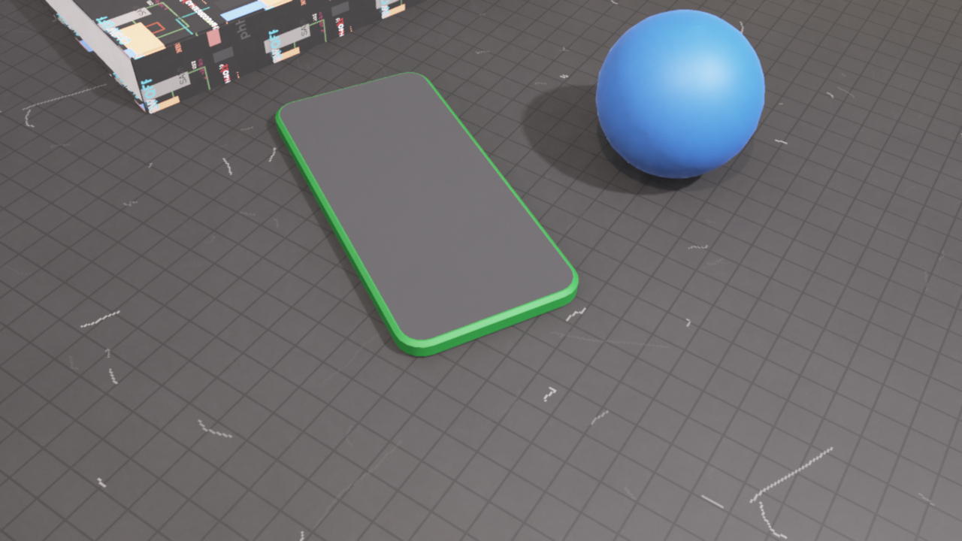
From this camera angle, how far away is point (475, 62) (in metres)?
0.44

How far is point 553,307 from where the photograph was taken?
33.4cm

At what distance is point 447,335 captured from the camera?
1.042 feet

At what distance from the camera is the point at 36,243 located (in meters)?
0.35

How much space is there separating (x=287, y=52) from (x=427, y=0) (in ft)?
0.28

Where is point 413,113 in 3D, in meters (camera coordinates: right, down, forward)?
(-0.029, -0.069, 0.400)

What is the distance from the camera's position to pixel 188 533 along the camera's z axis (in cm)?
27.3

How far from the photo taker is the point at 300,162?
1.240 ft

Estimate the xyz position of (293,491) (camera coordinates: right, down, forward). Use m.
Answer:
(-0.058, 0.068, 0.284)

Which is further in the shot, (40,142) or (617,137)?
(40,142)

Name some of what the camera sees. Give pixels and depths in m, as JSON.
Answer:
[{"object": "phone", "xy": [423, 213], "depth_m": 0.358}]

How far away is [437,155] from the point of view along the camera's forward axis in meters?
0.38

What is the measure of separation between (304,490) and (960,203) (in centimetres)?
29.0

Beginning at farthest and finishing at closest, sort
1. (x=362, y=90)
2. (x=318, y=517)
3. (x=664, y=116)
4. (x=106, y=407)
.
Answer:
(x=362, y=90) > (x=664, y=116) > (x=106, y=407) > (x=318, y=517)

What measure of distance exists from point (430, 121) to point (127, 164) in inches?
5.04

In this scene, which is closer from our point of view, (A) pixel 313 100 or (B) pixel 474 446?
(B) pixel 474 446

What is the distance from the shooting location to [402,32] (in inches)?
18.01

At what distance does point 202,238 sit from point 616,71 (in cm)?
17.3
